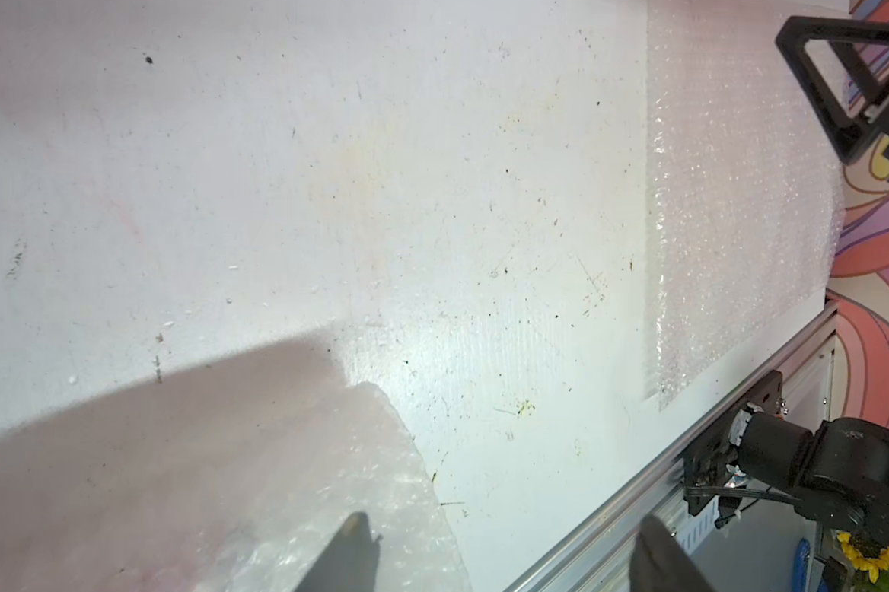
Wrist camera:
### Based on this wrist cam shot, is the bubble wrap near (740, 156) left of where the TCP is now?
No

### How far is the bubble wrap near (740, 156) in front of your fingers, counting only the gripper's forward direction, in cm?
38.6 centimetres

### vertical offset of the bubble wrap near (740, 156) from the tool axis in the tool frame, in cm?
4.5 centimetres down

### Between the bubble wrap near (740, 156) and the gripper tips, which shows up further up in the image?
The bubble wrap near (740, 156)

